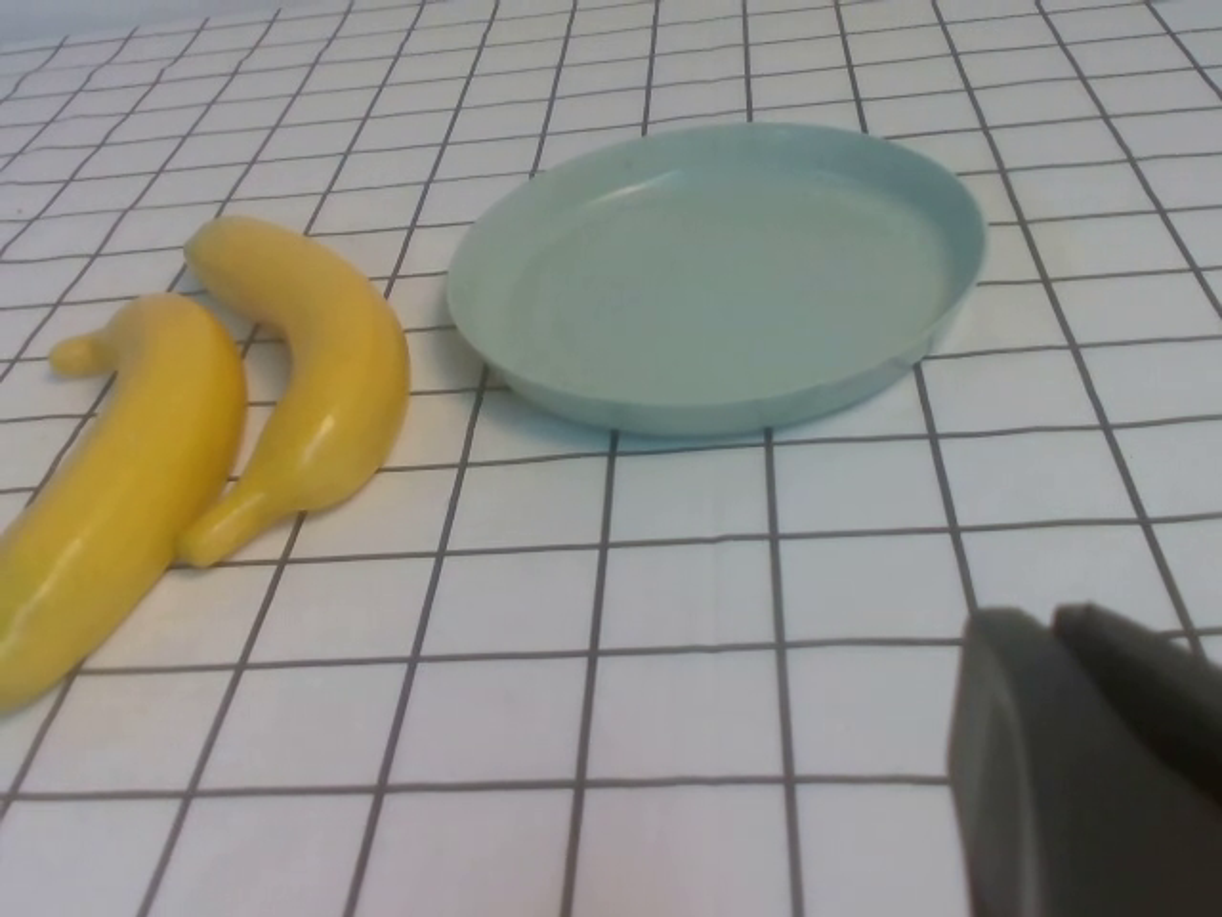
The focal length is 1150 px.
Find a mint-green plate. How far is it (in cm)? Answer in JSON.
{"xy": [726, 268], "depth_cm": 47.2}
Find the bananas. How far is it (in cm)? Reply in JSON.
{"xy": [115, 480], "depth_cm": 35.6}
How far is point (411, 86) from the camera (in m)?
0.70
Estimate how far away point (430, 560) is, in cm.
36.5
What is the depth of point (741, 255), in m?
0.48
